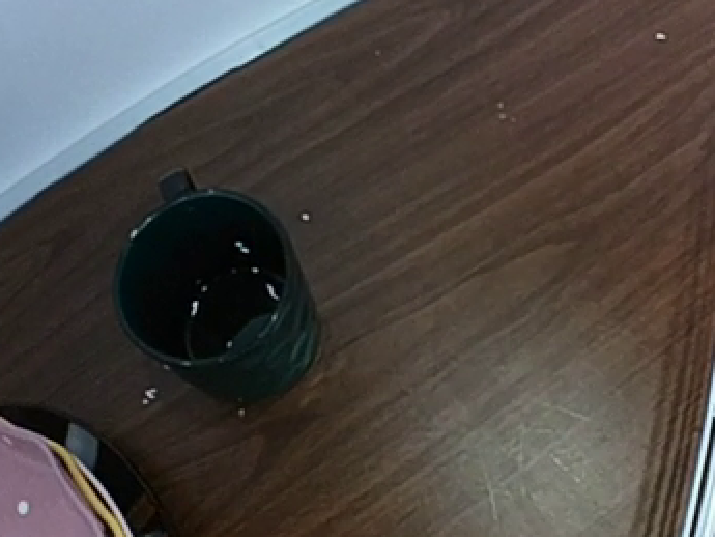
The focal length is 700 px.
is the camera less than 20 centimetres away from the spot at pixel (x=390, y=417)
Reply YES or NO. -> NO
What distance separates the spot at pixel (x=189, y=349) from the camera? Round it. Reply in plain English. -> 38 centimetres, roughly.
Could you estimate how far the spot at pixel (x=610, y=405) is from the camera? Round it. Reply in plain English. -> I'd estimate 35 centimetres.
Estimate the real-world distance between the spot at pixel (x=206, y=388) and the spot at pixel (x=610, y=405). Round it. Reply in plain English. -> Close to 21 centimetres.
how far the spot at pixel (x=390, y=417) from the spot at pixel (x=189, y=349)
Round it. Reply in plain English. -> About 12 centimetres, straight-line.
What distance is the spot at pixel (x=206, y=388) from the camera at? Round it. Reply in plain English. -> It's 34 centimetres away.
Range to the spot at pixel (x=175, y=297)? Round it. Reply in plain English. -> About 37 centimetres.
